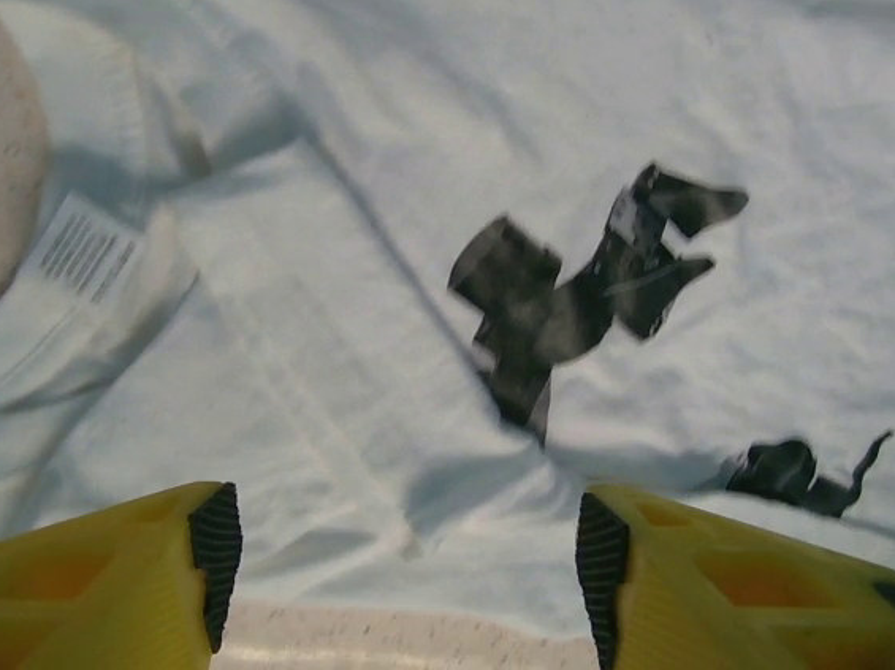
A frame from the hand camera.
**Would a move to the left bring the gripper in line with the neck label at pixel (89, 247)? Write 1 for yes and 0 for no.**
1

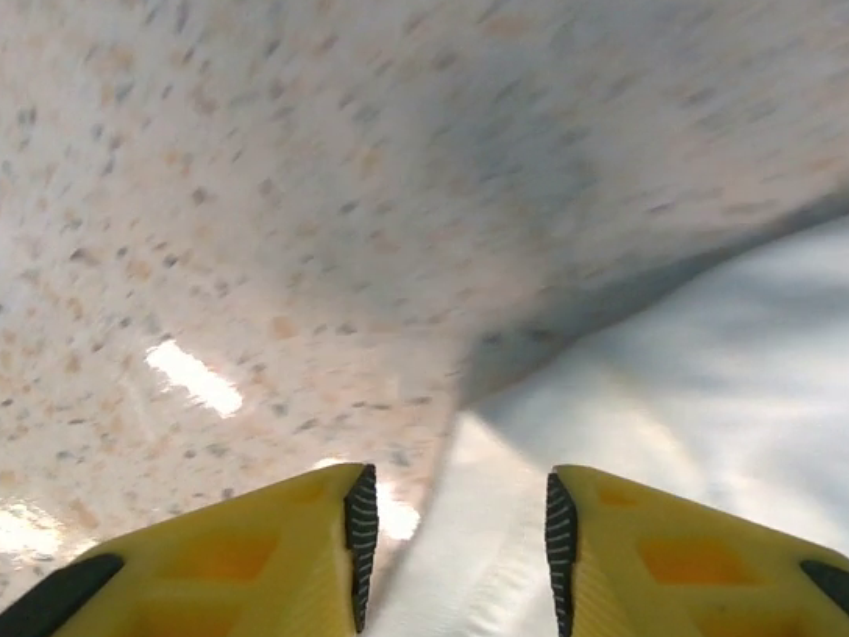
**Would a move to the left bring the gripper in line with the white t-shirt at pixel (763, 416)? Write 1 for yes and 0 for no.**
0

